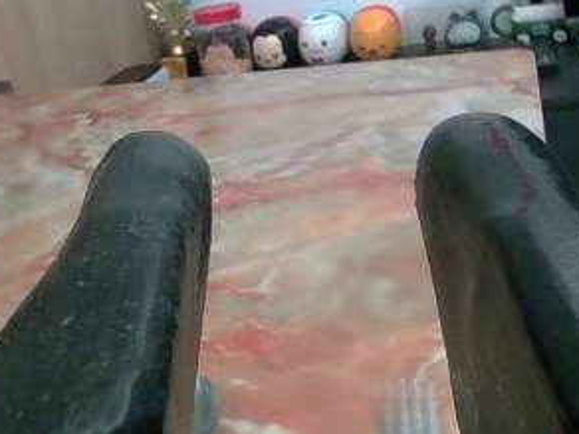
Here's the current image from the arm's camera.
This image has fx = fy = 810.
Camera-wise, the point at x=512, y=276 or the point at x=320, y=355, which is closer? Use a full sentence. Answer: The nearer to the camera, of the point at x=512, y=276 and the point at x=320, y=355, is the point at x=512, y=276.
Distance between the point at x=425, y=92 and the point at x=100, y=310 please
No need to be exact. Use a full sentence. Answer: Measured in 3D, the distance from the point at x=425, y=92 to the point at x=100, y=310 is 81 centimeters.
Tell me the distance from the viewpoint to the point at x=221, y=357. No need to be exact. Use a full sentence. Answer: The camera's distance to the point at x=221, y=357 comes out to 45 centimeters.
Tell me the distance from the viewpoint to the point at x=425, y=92. No need to be exact. Use a full sentence. Answer: In this image, the depth of the point at x=425, y=92 is roughly 85 centimeters.
The point at x=322, y=125 or the point at x=100, y=310: which one is farther away from the camera? Use a full sentence. Answer: Comparing the point at x=322, y=125 with the point at x=100, y=310, the object at greater depth is the point at x=322, y=125.
The point at x=298, y=30 — depth? No need to be exact. Use a full sentence. Answer: Measured from the camera, the point at x=298, y=30 is 168 centimeters away.
what is distance between the point at x=322, y=125 and the point at x=512, y=276
No need to be exact. Use a full sentence. Answer: Measured in 3D, the distance from the point at x=322, y=125 to the point at x=512, y=276 is 73 centimeters.
